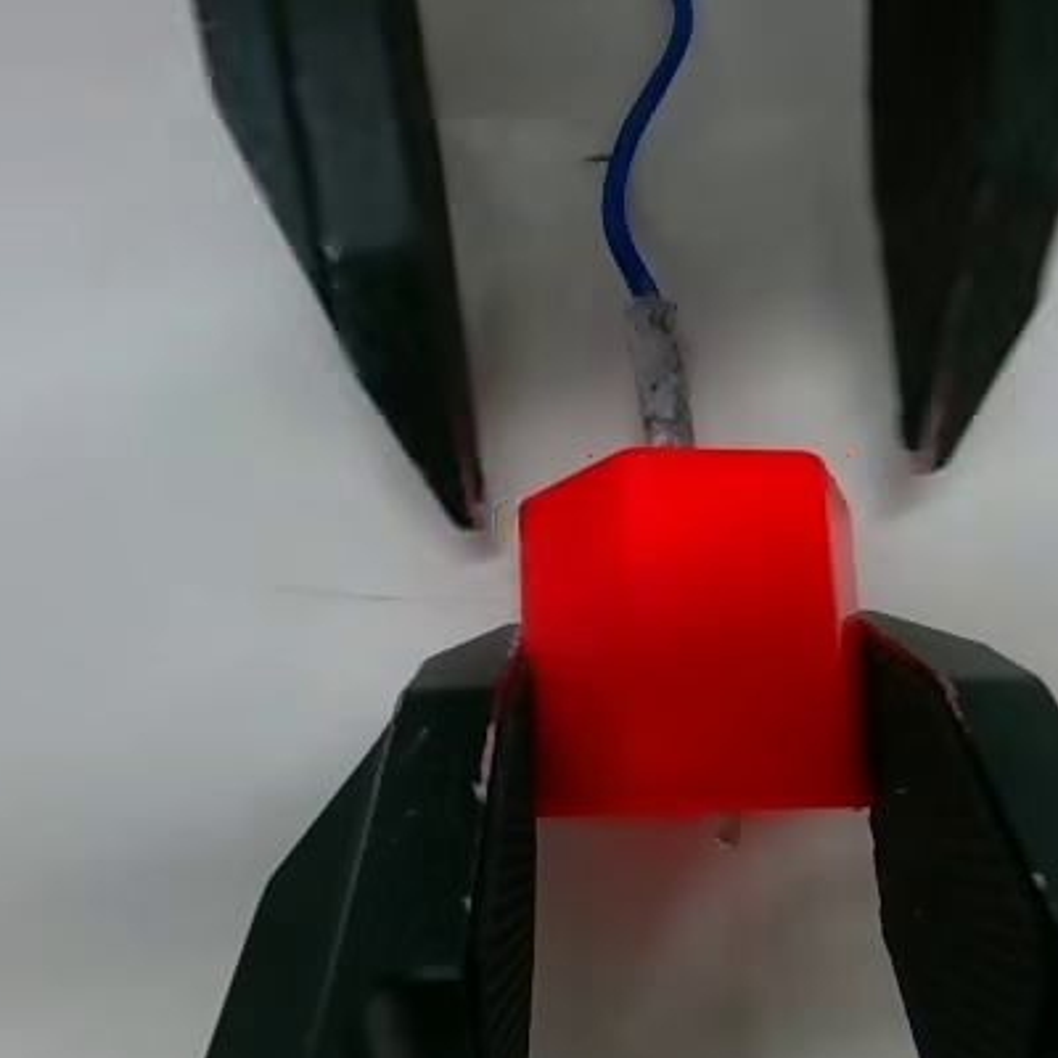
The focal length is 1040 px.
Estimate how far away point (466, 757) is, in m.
0.071
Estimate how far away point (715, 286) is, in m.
0.120
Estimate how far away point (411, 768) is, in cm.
7.0
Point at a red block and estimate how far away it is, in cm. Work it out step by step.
Position in the image: (689, 572)
Endpoints: (684, 449), (698, 814)
Size in pixels = √((698 − 684)² + (814 − 449)²) = 365 px
Real size ≈ 3.0 cm
Depth = focal length × real size ÷ size in pixels = 1040 × 3.0 ÷ 365 = 8.5 cm
